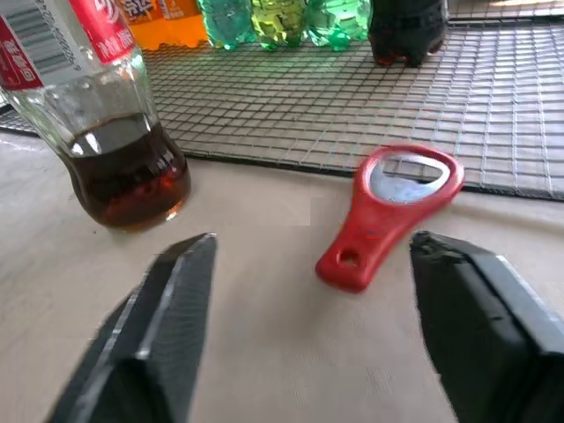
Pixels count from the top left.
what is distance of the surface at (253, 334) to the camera about 12.2 cm
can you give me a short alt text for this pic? a robot gripper reaches toward a red bottle opener on a pale surface, with drink bottles nearby.
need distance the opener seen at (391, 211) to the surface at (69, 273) about 15.6 cm
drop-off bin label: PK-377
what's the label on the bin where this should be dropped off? the drop-off bin is labelled PK-377.
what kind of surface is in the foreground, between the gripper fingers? a plain, light greyish-beige surface
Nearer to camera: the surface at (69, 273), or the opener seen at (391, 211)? the opener seen at (391, 211)
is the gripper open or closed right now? open, with nothing between the fingertips
